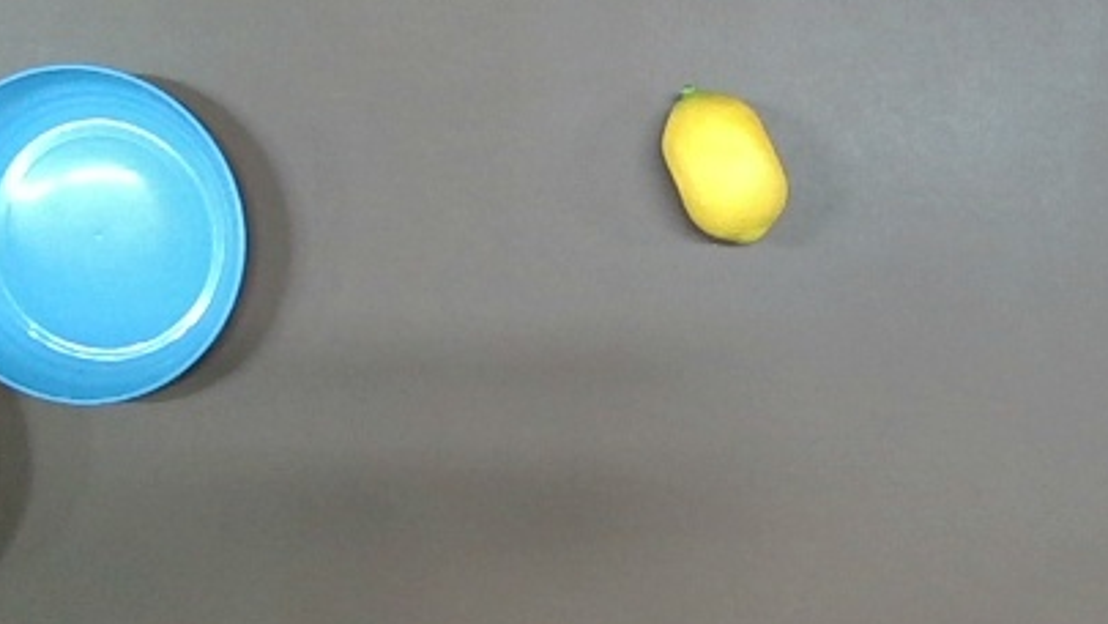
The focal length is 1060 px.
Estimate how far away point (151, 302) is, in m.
0.637
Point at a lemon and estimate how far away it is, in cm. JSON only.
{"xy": [718, 149], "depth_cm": 57.0}
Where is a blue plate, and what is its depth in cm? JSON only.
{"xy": [77, 220], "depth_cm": 63.4}
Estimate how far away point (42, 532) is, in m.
0.661
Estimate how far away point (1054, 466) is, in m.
0.631
